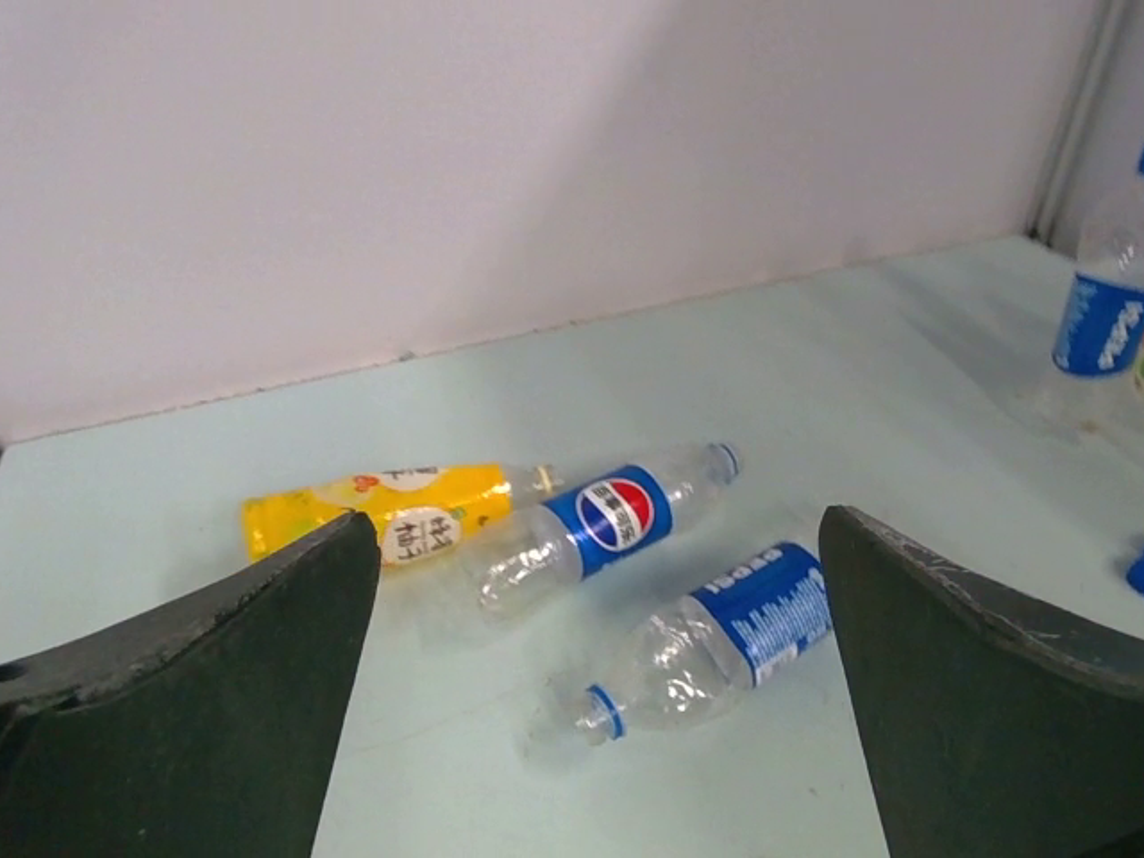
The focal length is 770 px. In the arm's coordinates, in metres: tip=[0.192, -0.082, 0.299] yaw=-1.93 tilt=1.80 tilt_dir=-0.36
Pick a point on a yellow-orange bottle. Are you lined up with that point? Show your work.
Yellow-orange bottle: pixel (428, 504)
Where the gripper would land if it went straight down: below the picture
Offset right in the picture: about -0.119 m
Offset up in the picture: about 0.264 m
Picture right, in the arm's axes = (cos(yaw), sin(yaw)) = (cos(-1.93), sin(-1.93)) = (-0.352, -0.936)
Picture up, in the arm's axes = (-sin(yaw), cos(yaw)) = (0.936, -0.352)
Move = offset right * picture right + offset up * picture up = -0.119 * (-0.352, -0.936) + 0.264 * (0.936, -0.352) = (0.289, 0.018) m
Target = tip + move = (0.192, -0.082) + (0.289, 0.018) = (0.481, -0.064) m
Distance to move = sqrt(0.289^2 + 0.018^2) = 0.290 m
Lined up (within 0.02 m)? 0.290 >= 0.02, so no
